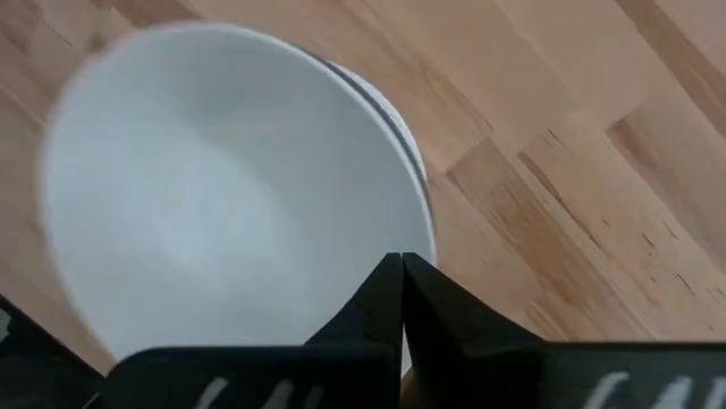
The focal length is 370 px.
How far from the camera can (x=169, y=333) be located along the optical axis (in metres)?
0.159

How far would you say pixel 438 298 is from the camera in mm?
75

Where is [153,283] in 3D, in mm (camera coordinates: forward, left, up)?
(159, 94, -34)

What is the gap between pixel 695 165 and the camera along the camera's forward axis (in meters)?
0.221

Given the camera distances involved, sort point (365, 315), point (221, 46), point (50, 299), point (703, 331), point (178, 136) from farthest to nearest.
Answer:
point (50, 299) > point (703, 331) > point (178, 136) > point (221, 46) > point (365, 315)

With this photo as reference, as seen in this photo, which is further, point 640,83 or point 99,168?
point 640,83

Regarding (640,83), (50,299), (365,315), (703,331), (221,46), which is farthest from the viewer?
(50,299)

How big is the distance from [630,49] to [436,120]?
0.379ft

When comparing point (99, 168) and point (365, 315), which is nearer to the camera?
point (365, 315)

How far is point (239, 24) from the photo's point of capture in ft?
0.811

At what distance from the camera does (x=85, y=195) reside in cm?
14.4

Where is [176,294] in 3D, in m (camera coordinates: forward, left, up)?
(0.160, 0.085, -0.039)

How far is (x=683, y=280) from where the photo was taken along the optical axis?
0.246 m

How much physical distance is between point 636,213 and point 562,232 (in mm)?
46

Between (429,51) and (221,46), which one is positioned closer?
(221,46)

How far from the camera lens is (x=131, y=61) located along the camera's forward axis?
5.01 inches

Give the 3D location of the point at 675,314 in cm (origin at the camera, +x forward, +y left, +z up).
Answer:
(25.6, -21.5, -7.6)

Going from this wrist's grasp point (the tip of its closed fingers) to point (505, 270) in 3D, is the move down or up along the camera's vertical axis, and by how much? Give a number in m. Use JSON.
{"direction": "down", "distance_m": 0.030}

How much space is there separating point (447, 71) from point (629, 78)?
0.343 feet

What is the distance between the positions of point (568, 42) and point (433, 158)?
0.340 feet

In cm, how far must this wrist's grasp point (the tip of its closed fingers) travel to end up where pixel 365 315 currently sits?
4.3

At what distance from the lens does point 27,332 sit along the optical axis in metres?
0.416

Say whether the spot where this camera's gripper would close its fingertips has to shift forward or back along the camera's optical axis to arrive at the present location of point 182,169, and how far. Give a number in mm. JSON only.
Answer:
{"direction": "forward", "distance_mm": 45}

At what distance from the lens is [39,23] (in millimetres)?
279

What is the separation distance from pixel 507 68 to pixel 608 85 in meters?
0.059

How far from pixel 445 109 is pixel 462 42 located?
41mm

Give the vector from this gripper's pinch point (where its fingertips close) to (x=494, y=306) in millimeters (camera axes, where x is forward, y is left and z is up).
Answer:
(174, -85, -59)
